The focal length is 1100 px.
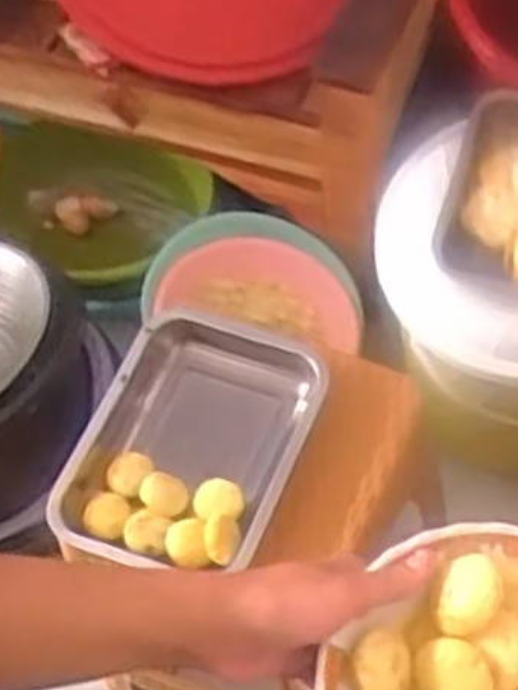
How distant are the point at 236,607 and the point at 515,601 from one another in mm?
147

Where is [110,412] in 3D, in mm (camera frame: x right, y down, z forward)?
(-137, 65, 1049)

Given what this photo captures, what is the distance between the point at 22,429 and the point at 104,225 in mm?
439

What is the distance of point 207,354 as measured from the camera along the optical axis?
1046mm

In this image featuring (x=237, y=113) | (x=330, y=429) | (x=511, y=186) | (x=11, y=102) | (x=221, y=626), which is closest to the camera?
(x=221, y=626)

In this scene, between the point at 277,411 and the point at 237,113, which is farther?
the point at 237,113

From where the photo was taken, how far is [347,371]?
1035 mm

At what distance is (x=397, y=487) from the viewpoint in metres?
1.310

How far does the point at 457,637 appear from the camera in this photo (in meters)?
0.533

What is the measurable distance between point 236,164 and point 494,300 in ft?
1.351

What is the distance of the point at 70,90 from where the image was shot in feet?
4.685

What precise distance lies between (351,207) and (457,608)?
0.882 meters

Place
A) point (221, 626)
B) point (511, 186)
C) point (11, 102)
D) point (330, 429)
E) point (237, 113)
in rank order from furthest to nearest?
1. point (11, 102)
2. point (237, 113)
3. point (511, 186)
4. point (330, 429)
5. point (221, 626)

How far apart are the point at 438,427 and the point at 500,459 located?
0.088 metres

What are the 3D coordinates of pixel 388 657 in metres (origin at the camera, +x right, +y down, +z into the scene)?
(0.063, 0.154, 0.528)

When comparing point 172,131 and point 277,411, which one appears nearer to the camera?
point 277,411

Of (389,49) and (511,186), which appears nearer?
(511,186)

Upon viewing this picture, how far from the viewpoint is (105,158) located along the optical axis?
5.454 feet

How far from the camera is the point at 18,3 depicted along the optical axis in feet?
4.631

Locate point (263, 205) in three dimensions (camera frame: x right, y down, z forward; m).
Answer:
(0.009, -0.170, 1.444)

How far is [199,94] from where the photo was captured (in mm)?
1363

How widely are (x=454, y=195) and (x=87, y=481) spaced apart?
0.524 m

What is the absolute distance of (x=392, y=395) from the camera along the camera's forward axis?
3.332ft
